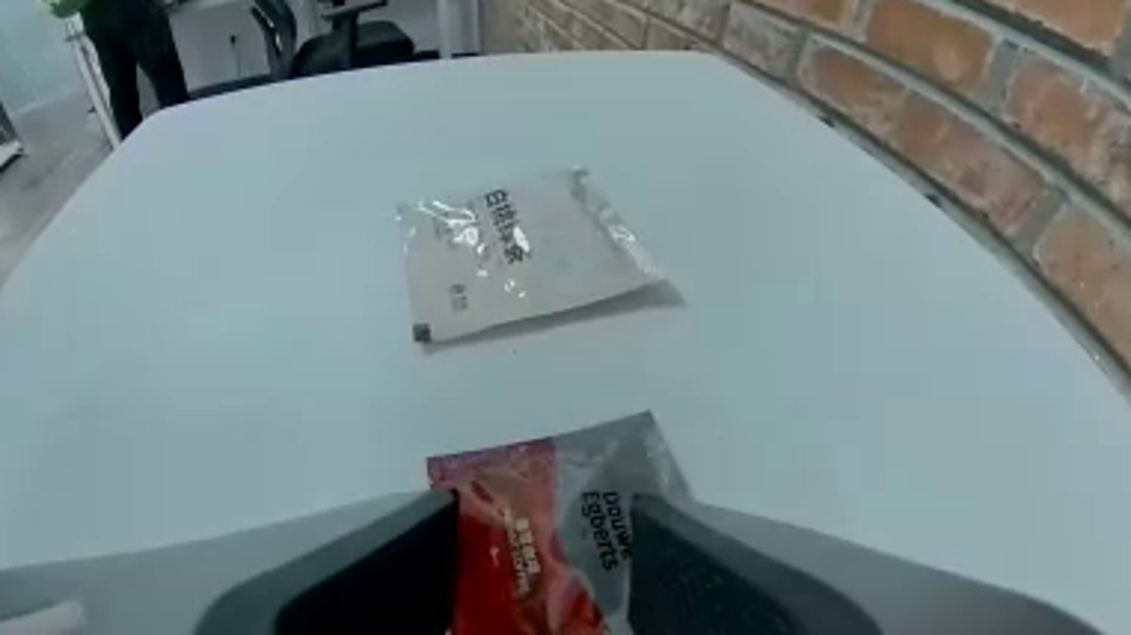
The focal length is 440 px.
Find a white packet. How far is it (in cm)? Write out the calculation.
Location: (535, 247)
Edges: (407, 277), (627, 228)
Size in pixels = √((627 − 407)² + (277 − 228)²) = 225 px
Real size ≈ 9.7 cm
Depth = focal length × real size / size in pixels = 440 × 9.7 / 225 = 19.0 cm
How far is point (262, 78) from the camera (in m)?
2.200
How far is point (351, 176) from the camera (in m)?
0.239
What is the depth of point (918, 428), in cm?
13.3
